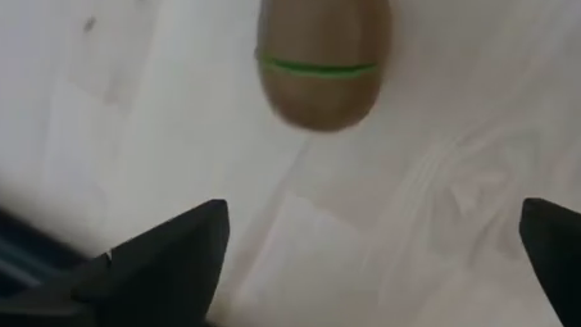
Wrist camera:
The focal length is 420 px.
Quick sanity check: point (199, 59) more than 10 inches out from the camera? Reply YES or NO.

NO

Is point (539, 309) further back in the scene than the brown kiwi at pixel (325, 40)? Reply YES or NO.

YES

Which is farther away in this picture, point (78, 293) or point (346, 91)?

point (346, 91)

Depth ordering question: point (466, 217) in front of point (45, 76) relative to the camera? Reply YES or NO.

YES

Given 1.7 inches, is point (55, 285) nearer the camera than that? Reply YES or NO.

NO

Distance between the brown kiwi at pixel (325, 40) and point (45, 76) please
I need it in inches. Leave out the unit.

6.9

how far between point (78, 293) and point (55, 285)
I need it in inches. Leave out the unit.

0.2

